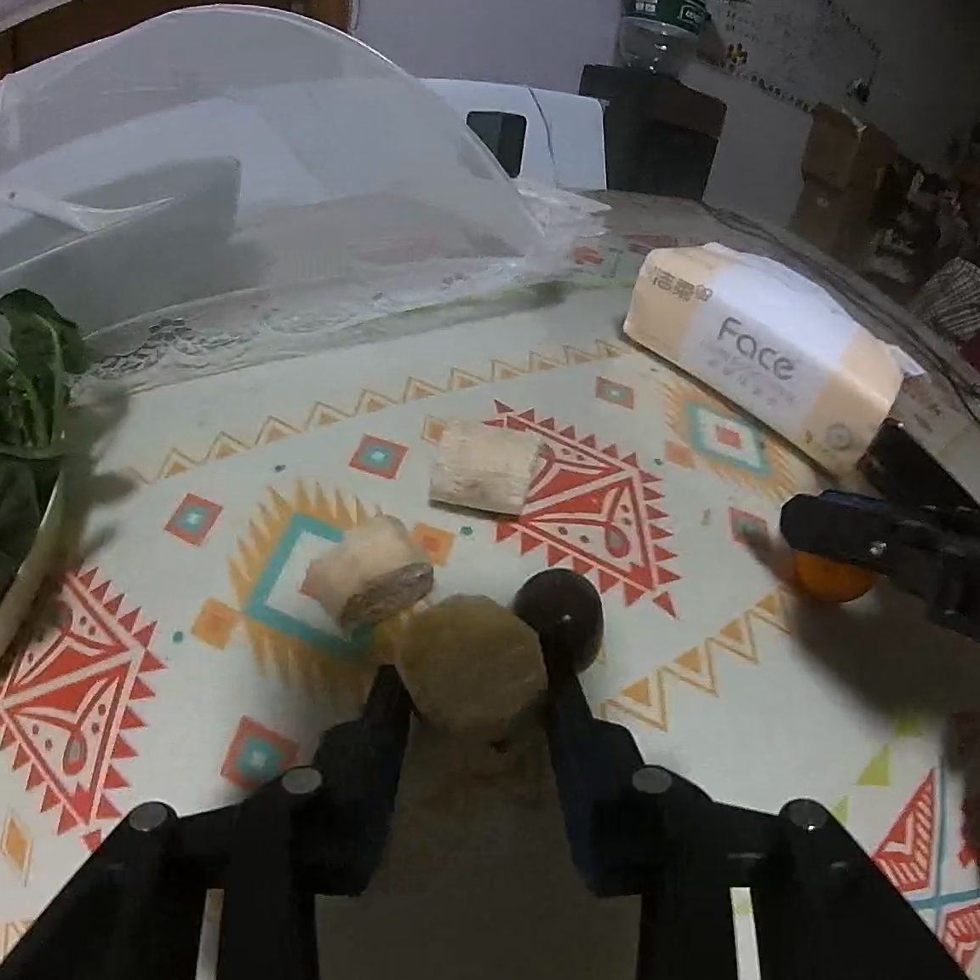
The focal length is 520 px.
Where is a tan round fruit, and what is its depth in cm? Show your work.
Pixel: (471, 669)
Endpoints: (442, 599), (505, 736)
Size in pixels = √((505 − 442)² + (736 − 599)²) = 151 px
True size ≈ 3.3 cm
Distance from the camera = focal length × true size ÷ size in pixels = 520 × 3.3 ÷ 151 = 11.4 cm
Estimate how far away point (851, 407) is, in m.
0.178
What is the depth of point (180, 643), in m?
0.133
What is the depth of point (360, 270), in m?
0.225
